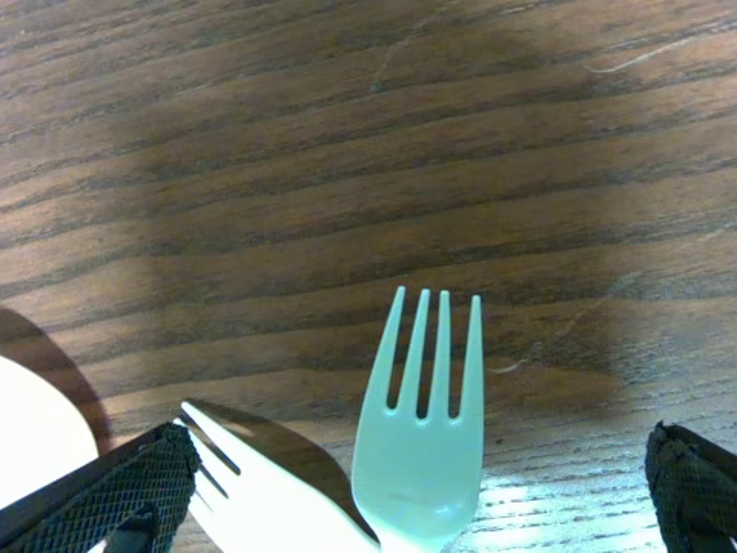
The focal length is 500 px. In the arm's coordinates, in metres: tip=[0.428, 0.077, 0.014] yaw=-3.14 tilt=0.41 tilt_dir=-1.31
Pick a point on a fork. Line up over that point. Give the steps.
Fork: pixel (416, 470)
Where the gripper would land: (419, 423)
Error right in the image ≈ 0.000 m
Error up in the image ≈ -0.010 m
Image right, in the arm's axes = (cos(yaw), sin(yaw)) = (cos(-3.14), sin(-3.14)) = (-1.000, -0.002)
Image up, in the arm's axes = (-sin(yaw), cos(yaw)) = (0.002, -1.000)
Move = error right × image right + error up × image up = 0.000 × (-1.000, -0.002) + (-0.010) × (0.002, -1.000) = (0.000, 0.010) m
Target = tip + move = (0.428, 0.077) + (0.000, 0.010) = (0.428, 0.087) m
Distance to move = √(0.000² + 0.010²) = 0.010 m
Already lined up (within 0.02 m)? 0.010 < 0.02, so yes
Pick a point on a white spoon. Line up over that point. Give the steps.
White spoon: pixel (14, 427)
Where the gripper would land: (419, 423)
Error right in the image ≈ -0.103 m
Error up in the image ≈ -0.008 m
Image right, in the arm's axes = (cos(yaw), sin(yaw)) = (cos(-3.14), sin(-3.14)) = (-1.000, -0.002)
Image up, in the arm's axes = (-sin(yaw), cos(yaw)) = (0.002, -1.000)
Move = error right × image right + error up × image up = -0.103 × (-1.000, -0.002) + (-0.008) × (0.002, -1.000) = (0.103, 0.008) m
Target = tip + move = (0.428, 0.077) + (0.103, 0.008) = (0.531, 0.085) m
Distance to move = √(0.103² + 0.008²) = 0.103 m
Already lined up (within 0.02 m)? 0.103 ≥ 0.02, so no
